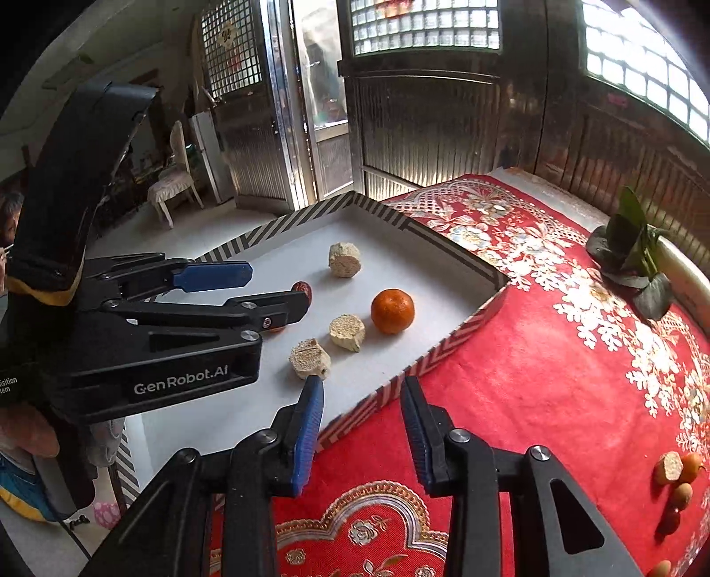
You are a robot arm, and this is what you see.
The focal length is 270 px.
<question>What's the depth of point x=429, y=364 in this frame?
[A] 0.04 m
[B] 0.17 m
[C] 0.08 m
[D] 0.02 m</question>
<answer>[B]</answer>
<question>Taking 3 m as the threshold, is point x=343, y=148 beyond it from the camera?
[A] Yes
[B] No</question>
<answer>[B]</answer>
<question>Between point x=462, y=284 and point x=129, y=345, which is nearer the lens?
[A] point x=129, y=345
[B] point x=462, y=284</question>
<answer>[A]</answer>
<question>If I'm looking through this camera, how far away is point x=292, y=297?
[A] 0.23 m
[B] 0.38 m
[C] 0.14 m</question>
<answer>[C]</answer>
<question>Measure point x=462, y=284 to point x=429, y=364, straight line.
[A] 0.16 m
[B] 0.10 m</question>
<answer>[B]</answer>
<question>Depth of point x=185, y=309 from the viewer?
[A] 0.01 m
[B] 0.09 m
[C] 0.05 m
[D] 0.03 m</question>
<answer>[B]</answer>
